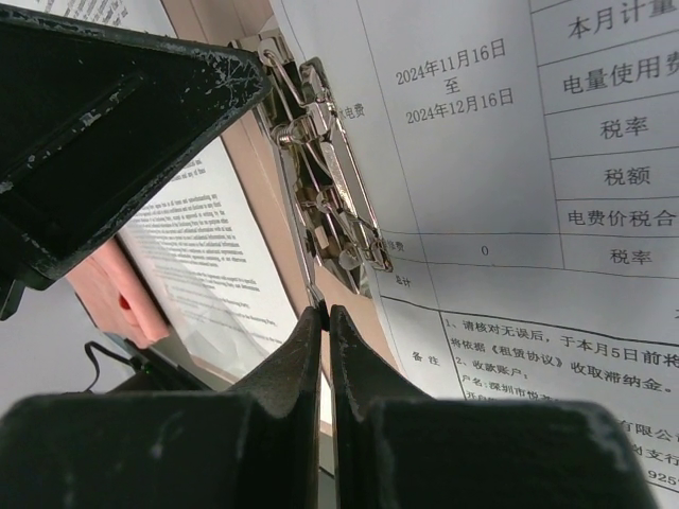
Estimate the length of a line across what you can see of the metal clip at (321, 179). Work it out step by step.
Physical span ≈ 9.0 cm
Edge pixels: (277, 31), (354, 291)
Span in pixels = √((354 - 277)² + (291 - 31)²) = 271 px
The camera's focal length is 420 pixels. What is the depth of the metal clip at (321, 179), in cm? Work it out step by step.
Distance from the camera = focal length × physical span / span in pixels = 420 × 9.0 / 271 = 13.9 cm
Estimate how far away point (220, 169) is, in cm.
18.4
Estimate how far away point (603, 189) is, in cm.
8.5
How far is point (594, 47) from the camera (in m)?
0.074
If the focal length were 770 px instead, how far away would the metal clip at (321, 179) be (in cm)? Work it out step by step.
Distance from the camera = focal length × physical span / span in pixels = 770 × 9.0 / 271 = 25.6 cm
